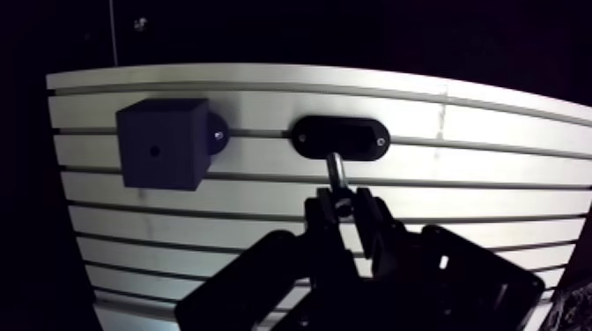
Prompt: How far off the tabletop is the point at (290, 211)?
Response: 0.000 m

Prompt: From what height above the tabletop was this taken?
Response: 0.347 m

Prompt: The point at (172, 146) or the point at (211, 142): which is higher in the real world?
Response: The point at (172, 146)

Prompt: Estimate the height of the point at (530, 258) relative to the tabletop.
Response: 0.000 m

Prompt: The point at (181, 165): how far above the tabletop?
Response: 0.073 m

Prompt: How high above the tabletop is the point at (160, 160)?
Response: 0.072 m

